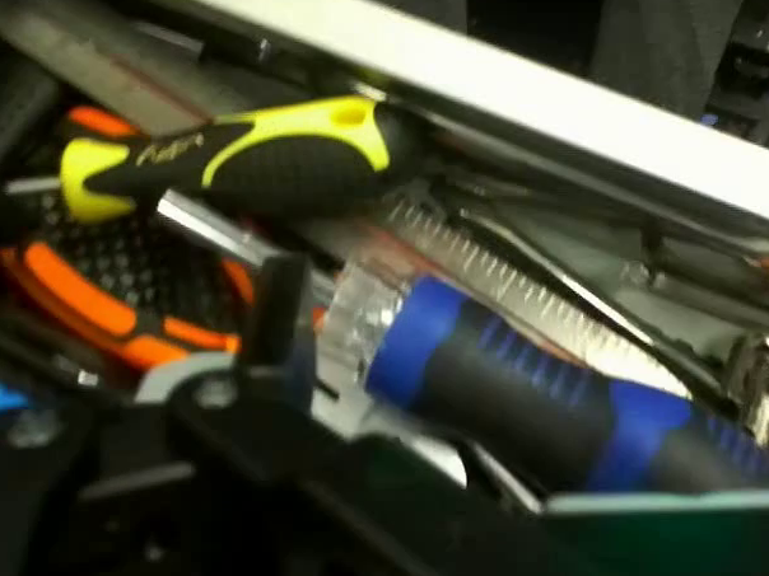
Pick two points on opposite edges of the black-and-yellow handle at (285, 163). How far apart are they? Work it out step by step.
Actual span ≈ 11.2 cm
Opposite edges: (70, 201), (418, 141)
Span in the image = √((418 - 70)² + (201 - 141)²) = 353 px
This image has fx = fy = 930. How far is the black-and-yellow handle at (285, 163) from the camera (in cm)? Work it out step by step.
Distance = focal length × actual span / span in the image = 930 × 11.2 / 353 = 29.5 cm
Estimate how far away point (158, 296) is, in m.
0.299
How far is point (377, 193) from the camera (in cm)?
29.8
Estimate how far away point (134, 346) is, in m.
0.281
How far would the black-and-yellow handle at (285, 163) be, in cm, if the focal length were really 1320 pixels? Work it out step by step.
Distance = focal length × actual span / span in the image = 1320 × 11.2 / 353 = 41.9 cm
